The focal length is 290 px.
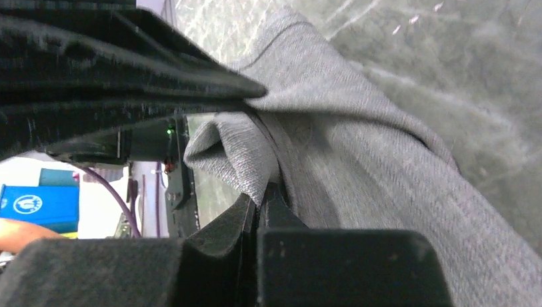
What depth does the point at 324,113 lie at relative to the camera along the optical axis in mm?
143

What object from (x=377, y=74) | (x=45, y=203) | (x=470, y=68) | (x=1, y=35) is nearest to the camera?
(x=1, y=35)

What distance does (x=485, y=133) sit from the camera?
0.103 metres

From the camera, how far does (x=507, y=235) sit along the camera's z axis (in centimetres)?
9.1

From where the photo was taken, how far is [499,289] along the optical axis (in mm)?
88

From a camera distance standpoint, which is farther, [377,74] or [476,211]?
[377,74]

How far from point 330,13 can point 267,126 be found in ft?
0.274

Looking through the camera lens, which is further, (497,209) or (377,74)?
(377,74)

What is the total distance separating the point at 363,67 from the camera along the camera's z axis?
152 millimetres

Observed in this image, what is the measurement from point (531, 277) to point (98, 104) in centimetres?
16.0

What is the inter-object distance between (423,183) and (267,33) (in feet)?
0.368

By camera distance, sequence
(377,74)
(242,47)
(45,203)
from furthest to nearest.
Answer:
(45,203) → (242,47) → (377,74)

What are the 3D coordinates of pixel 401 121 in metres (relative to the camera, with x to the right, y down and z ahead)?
(0.053, -0.013, 0.117)

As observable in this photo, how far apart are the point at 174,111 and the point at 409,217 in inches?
4.26

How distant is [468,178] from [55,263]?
0.124 m

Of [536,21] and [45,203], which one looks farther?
[45,203]

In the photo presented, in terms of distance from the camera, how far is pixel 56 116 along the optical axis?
0.352ft

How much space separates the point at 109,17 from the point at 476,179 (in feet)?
0.554

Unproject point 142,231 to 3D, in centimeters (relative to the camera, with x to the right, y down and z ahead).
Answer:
(-27.6, 16.6, 62.1)

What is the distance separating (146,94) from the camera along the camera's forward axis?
12.3 cm

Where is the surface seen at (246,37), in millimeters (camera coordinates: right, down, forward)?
(-23, -107, 265)

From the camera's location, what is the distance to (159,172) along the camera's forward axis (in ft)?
1.683

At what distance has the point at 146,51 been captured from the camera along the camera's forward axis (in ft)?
0.436
